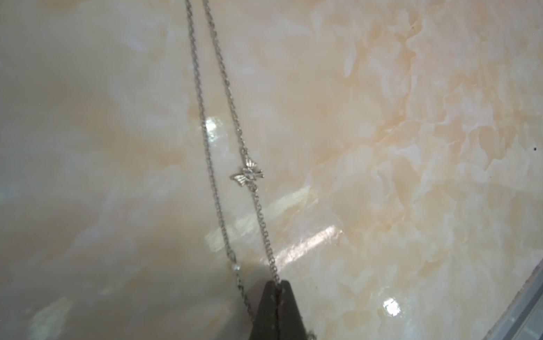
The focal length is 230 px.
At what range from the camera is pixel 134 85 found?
8.5 centimetres

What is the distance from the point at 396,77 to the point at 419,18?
0.05 meters

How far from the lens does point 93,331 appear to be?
3.07 inches

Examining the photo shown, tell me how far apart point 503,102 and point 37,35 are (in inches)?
11.19

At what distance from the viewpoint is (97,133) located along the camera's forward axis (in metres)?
0.08

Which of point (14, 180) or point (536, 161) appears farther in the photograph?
point (536, 161)

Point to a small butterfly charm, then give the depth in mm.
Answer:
(248, 175), 100 mm

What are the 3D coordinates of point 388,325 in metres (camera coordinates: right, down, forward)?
(0.061, 0.076, 0.124)

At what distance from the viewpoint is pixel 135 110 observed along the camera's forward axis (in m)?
0.09

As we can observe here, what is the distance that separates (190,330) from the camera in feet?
0.29

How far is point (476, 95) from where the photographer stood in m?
0.17

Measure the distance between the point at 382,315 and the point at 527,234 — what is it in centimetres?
16.2

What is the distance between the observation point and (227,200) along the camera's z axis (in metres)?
0.10

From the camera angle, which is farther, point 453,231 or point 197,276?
point 453,231

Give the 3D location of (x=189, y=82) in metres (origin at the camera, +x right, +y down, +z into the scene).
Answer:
(-0.032, -0.032, 0.092)

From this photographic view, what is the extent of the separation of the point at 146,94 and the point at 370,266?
0.13 meters

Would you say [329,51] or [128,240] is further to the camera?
[329,51]

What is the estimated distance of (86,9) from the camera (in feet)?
0.27
